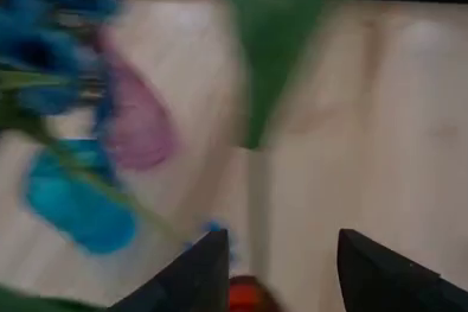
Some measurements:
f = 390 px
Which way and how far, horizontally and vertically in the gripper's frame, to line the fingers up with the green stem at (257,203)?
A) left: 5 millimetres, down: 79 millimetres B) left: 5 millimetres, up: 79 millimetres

A

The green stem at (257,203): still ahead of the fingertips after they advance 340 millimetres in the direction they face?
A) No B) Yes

A

